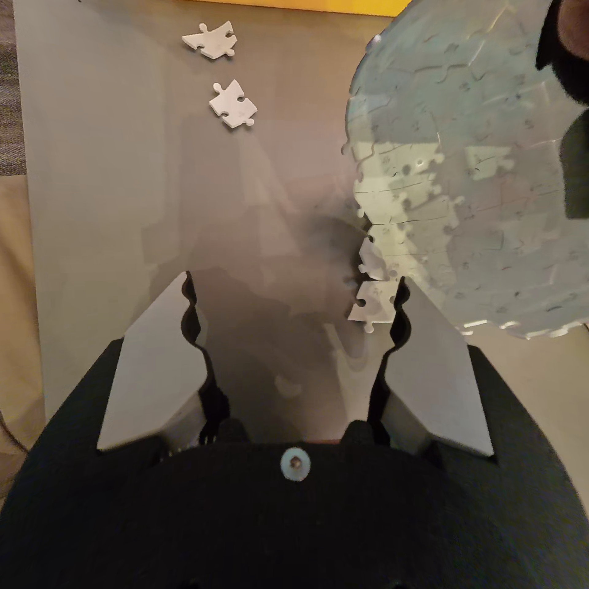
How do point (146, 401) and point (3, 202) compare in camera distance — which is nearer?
point (146, 401)

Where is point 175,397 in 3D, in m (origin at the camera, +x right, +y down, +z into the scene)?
(-0.032, 0.027, 0.066)

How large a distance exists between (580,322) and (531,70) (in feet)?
0.329

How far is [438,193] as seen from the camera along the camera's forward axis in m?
0.157

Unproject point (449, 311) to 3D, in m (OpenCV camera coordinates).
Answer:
(0.090, 0.010, 0.144)

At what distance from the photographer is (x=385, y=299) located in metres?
0.161

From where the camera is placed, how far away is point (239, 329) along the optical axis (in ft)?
0.476

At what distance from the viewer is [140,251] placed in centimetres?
14.6

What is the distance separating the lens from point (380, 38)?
102mm

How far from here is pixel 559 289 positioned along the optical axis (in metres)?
0.106

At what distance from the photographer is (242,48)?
0.192m

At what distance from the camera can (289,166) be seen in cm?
17.5

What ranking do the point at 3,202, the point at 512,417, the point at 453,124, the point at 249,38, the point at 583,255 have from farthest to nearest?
1. the point at 249,38
2. the point at 3,202
3. the point at 453,124
4. the point at 583,255
5. the point at 512,417

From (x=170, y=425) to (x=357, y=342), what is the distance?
117mm

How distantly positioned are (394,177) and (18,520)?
196 mm

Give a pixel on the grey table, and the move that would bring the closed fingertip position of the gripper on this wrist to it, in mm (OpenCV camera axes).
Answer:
(111, 159), offset (-116, -70, 3)

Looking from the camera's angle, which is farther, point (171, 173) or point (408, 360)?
point (171, 173)

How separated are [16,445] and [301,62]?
0.321m
